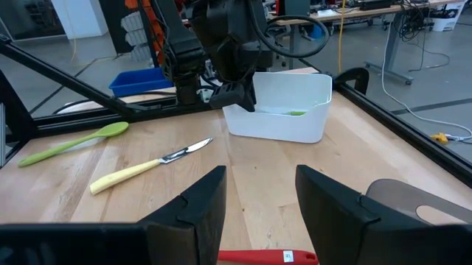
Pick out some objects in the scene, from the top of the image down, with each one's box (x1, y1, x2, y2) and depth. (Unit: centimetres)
- white plastic bin: [121, 11, 143, 32]; 235.1 cm
- white plastic bin: [125, 29, 148, 46]; 243.3 cm
- blue plastic bin: [109, 68, 173, 96]; 217.8 cm
- white plastic bin: [223, 72, 332, 143]; 52.5 cm
- green spoon: [18, 122, 129, 167]; 50.2 cm
- yellow electrical plug: [431, 132, 448, 144]; 174.7 cm
- knife with yellow handle: [90, 138, 212, 195]; 37.1 cm

